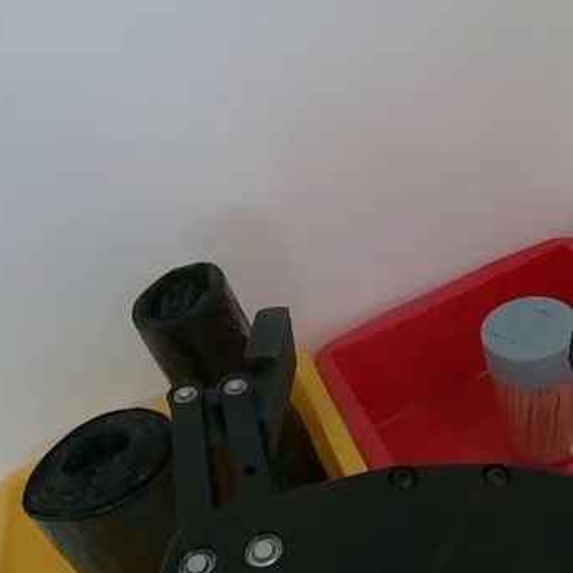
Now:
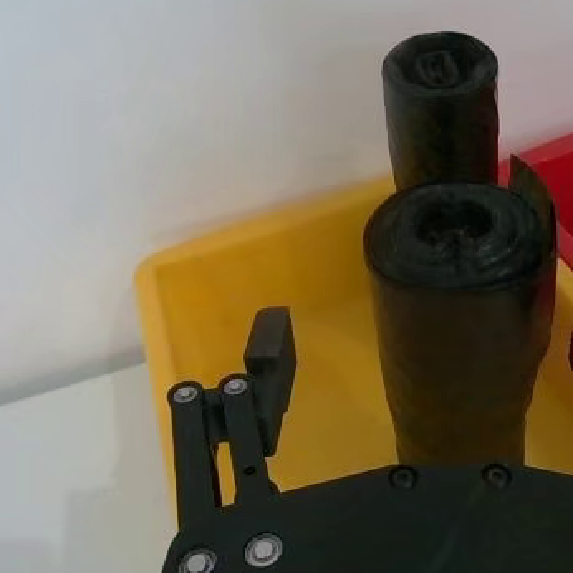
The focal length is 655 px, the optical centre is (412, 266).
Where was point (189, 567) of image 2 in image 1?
on the gripper
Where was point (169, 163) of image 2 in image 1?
[5, 398]
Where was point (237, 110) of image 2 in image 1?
[57, 346]
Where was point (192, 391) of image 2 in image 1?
on the gripper
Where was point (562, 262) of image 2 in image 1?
[351, 440]
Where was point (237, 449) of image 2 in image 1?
on the gripper
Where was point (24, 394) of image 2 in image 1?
out of view
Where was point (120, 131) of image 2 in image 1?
out of view
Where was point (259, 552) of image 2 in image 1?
on the gripper
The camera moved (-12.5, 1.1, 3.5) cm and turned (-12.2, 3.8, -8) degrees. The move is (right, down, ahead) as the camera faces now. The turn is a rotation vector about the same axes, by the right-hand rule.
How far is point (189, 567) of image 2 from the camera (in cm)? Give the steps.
Match in image 1: it moves with the camera, so can't triangulate
Estimated depth ≈ 10.2 cm
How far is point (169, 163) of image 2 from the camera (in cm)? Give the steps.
Match in image 1: (5, 398)
Lens distortion: small
Without the rotation = (5, 398) rotated by (12.2, -3.8, 8) degrees = (-58, 197)
Shift in x = -58 - 169 = -227 px
Pixels from centre = -58 - 412 = -470 px
Depth = (focal length * move right - pixels from centre * move ahead) / shift = (655 * (-12.5) - (-470) * 3.5) / (-227) = (-8187.5 - (-1645)) / (-227) = -6542.5 / (-227) = 28.8 cm
